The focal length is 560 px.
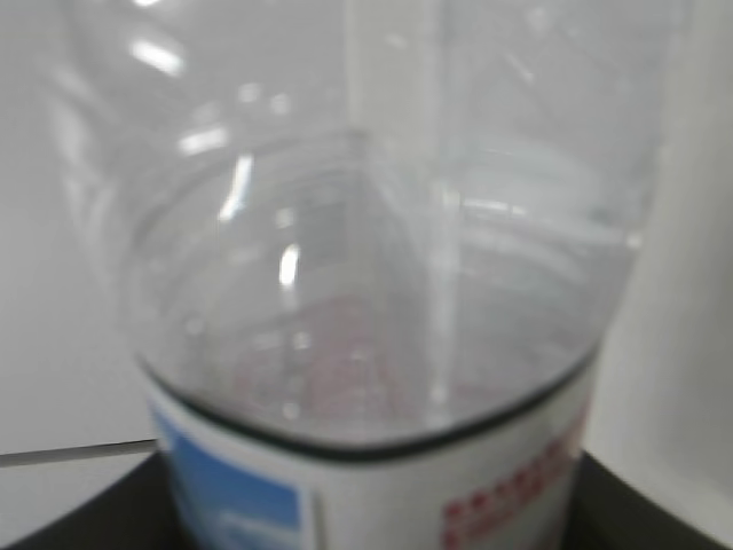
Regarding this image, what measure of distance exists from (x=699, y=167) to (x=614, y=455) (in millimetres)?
136

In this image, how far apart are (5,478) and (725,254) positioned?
0.378 metres

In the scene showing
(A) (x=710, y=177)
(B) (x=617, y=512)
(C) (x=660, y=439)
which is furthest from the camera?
(C) (x=660, y=439)

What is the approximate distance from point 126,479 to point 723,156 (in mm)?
179

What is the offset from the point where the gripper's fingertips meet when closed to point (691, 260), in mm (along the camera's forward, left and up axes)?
(70, -107, 30)

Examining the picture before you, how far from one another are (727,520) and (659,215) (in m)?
0.103

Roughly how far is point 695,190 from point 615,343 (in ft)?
0.272

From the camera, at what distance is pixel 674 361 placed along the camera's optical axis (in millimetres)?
204

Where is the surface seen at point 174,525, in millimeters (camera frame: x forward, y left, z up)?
(71, 24, -33)

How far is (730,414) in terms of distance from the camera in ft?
0.586

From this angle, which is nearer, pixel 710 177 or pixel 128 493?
pixel 128 493

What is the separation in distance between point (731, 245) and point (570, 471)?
0.407ft

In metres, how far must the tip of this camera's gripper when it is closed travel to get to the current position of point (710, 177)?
0.132

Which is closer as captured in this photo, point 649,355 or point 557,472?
point 557,472

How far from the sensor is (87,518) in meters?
0.070

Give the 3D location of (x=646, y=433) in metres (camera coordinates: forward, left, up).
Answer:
(0.226, -0.111, -0.070)

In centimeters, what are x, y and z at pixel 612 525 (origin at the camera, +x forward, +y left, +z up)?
(7.1, -3.1, -3.4)

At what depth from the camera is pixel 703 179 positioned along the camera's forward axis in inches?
7.12

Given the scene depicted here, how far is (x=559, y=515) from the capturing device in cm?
7.8

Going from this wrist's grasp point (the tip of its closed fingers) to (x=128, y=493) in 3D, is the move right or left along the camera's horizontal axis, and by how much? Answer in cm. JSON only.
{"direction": "left", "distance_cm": 3.4}

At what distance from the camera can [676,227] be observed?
0.644 ft

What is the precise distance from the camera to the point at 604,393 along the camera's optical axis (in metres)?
0.257

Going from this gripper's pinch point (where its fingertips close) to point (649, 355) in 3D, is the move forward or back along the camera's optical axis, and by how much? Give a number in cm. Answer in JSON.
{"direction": "forward", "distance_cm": 9.9}

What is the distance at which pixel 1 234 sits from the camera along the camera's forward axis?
29.1cm

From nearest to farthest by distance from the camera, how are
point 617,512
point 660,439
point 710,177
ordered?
1. point 617,512
2. point 710,177
3. point 660,439

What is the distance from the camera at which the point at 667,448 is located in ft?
0.701
